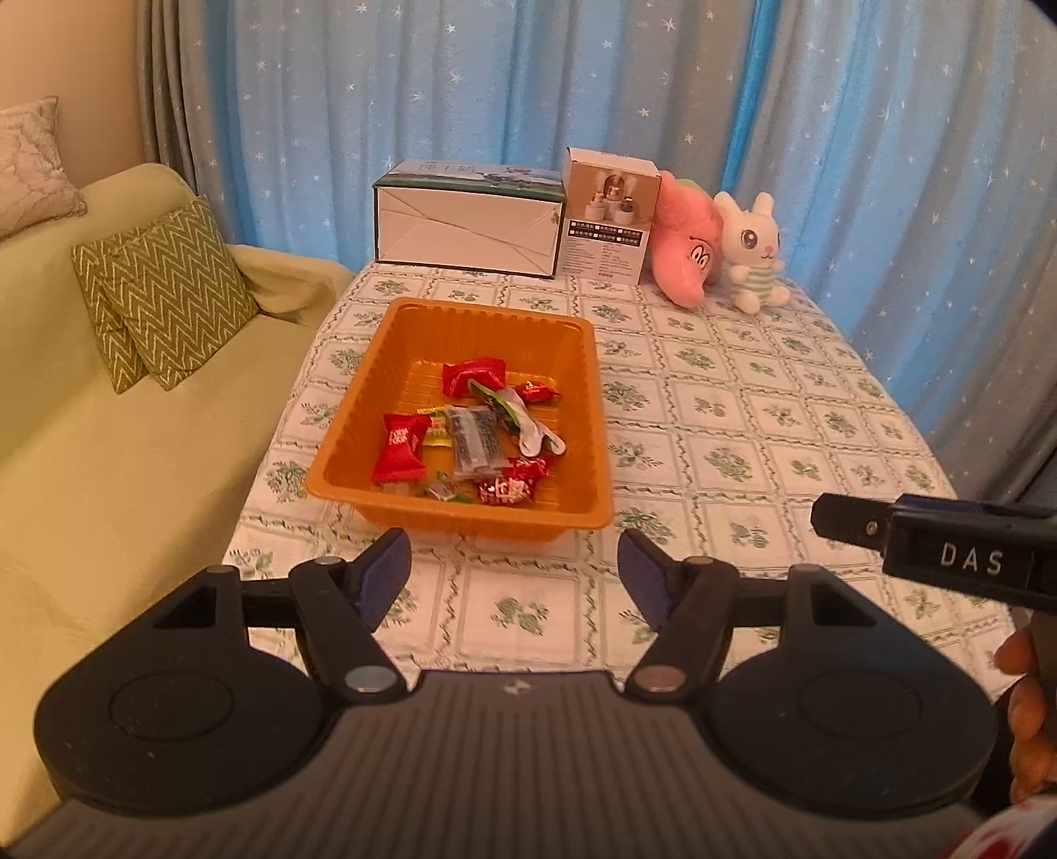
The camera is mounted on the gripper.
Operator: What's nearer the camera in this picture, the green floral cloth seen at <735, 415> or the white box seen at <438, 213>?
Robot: the green floral cloth
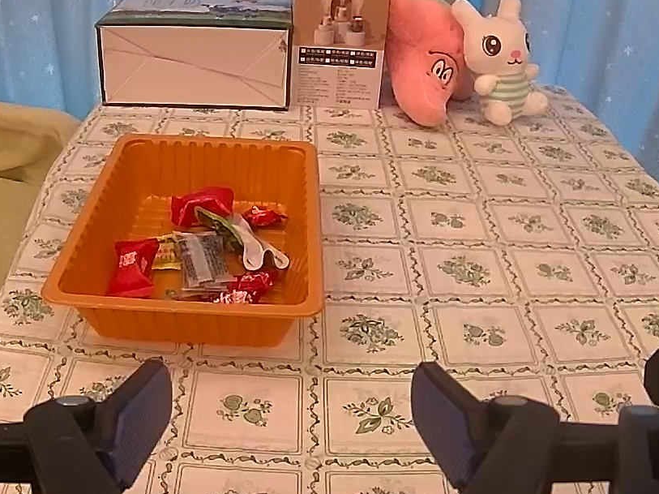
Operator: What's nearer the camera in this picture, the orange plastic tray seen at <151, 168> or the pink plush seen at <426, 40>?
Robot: the orange plastic tray
